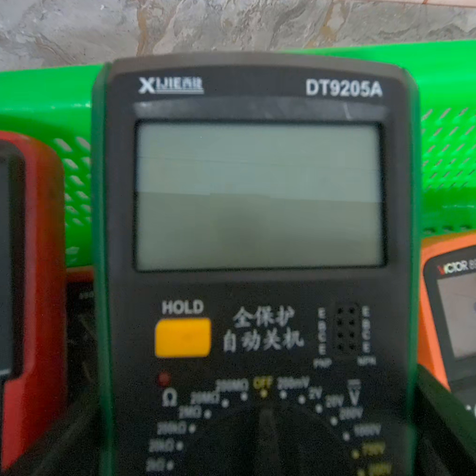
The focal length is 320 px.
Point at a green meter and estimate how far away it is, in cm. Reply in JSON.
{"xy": [256, 202], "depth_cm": 6.6}
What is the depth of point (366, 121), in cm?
6.7
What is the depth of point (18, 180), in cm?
8.8
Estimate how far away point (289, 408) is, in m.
0.06
